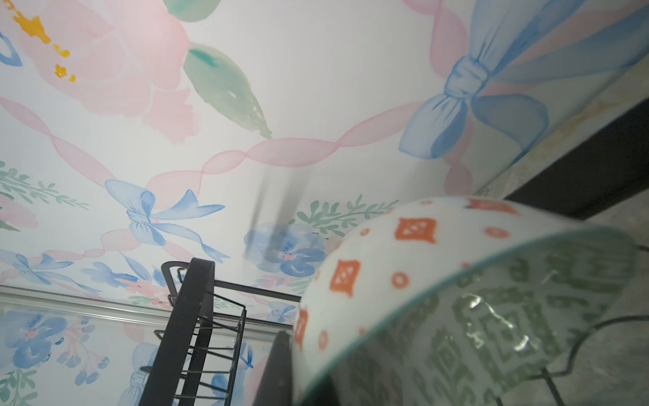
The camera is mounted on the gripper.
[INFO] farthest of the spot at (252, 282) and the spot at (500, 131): The spot at (252, 282).
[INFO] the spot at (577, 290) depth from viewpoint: 99 mm.
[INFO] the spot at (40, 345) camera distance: 483 mm.
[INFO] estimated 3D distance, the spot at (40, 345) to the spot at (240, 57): 778 mm.
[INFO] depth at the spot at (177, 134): 231 mm.
